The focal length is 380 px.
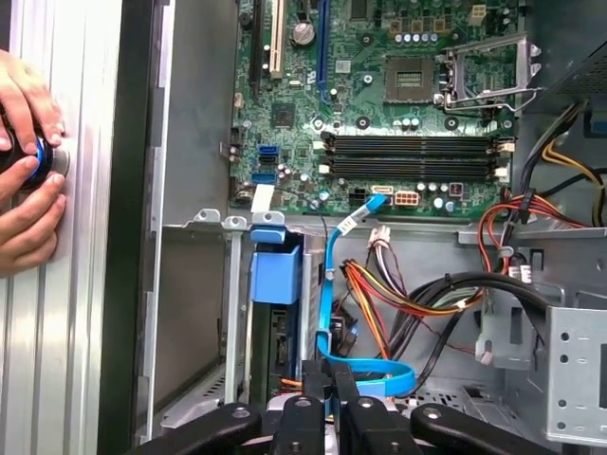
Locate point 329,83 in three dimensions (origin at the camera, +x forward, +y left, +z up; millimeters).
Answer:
(332, -23, 132)

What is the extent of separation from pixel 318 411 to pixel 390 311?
0.758 feet

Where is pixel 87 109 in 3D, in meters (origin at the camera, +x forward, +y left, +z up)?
(0.394, 0.229, 0.131)

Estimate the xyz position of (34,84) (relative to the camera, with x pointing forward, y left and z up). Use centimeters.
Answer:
(37.6, 27.3, 15.0)

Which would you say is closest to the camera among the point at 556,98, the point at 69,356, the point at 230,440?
the point at 230,440

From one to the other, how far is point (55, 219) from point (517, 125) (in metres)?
0.45

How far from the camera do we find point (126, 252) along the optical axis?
19.1 cm

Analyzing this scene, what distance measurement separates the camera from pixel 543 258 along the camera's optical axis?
0.818 feet

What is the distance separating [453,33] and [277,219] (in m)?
0.25

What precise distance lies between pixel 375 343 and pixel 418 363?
0.132ft

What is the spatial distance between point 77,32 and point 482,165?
1.411ft

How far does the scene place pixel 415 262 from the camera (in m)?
0.33

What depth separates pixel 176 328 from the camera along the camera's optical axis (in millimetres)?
263

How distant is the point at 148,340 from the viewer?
194mm

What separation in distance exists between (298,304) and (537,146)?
239 mm

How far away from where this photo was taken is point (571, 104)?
28.9 centimetres

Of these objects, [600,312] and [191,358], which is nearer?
[600,312]

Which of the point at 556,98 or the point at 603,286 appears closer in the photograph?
the point at 603,286

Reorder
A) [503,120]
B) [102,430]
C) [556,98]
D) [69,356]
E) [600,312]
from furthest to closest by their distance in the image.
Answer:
1. [69,356]
2. [503,120]
3. [556,98]
4. [102,430]
5. [600,312]

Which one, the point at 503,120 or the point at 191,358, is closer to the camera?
the point at 191,358

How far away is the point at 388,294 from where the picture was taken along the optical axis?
0.27m

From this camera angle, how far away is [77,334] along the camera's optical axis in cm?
39.2

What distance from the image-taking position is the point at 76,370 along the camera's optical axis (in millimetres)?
392
